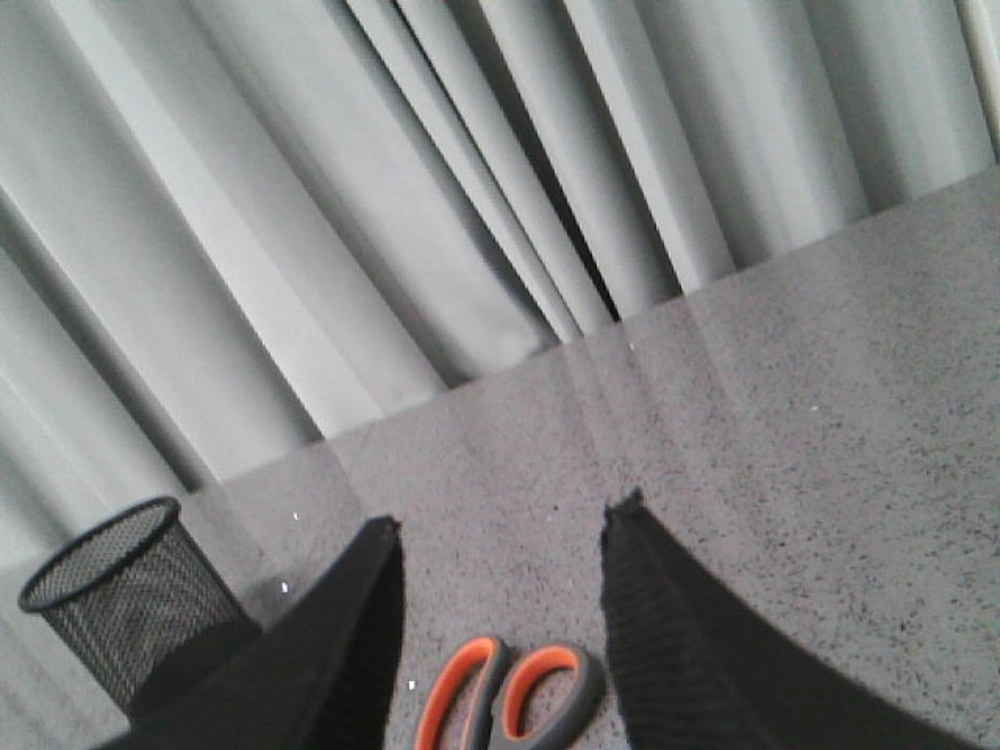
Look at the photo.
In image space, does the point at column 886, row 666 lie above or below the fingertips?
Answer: below
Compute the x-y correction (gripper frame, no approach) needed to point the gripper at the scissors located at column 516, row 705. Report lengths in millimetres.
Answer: 5 to the right, 167 down
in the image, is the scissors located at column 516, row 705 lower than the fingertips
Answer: yes
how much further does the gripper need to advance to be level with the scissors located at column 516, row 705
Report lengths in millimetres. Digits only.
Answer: 141
